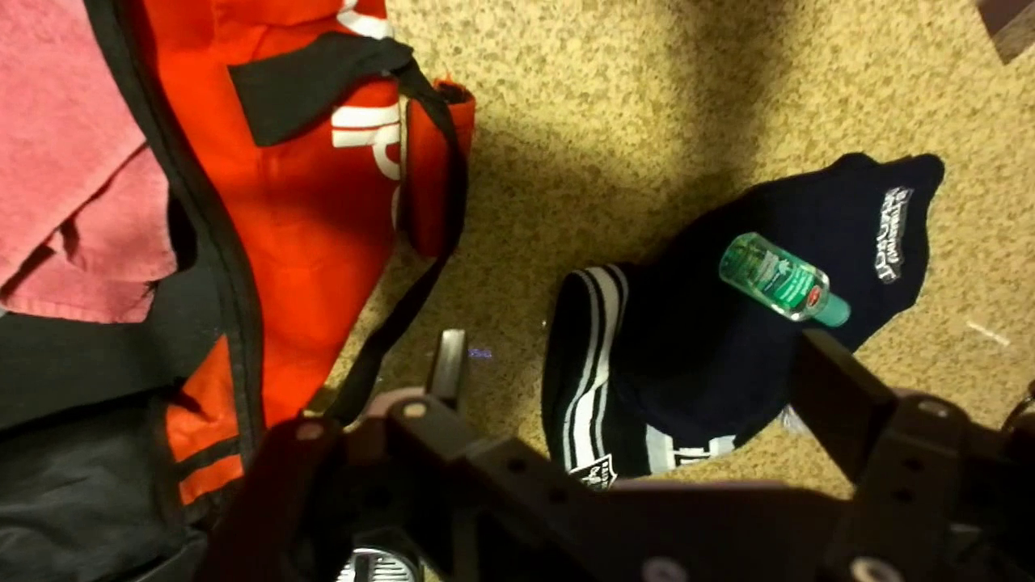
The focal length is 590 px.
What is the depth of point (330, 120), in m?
0.302
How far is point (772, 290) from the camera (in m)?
0.411
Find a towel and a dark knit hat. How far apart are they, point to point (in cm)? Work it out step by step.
Towel: at (72, 162), depth ~ 27.8 cm
Dark knit hat: at (711, 339), depth ~ 42.2 cm
Difference across the image ~ 35.8 cm
Depth difference = 42.2 - 27.8 = 14.4 cm
Total distance = sqrt(difference across the image**2 + depth difference**2) = sqrt(35.8**2 + 14.4**2) = 38.6 cm
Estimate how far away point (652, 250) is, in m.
0.440
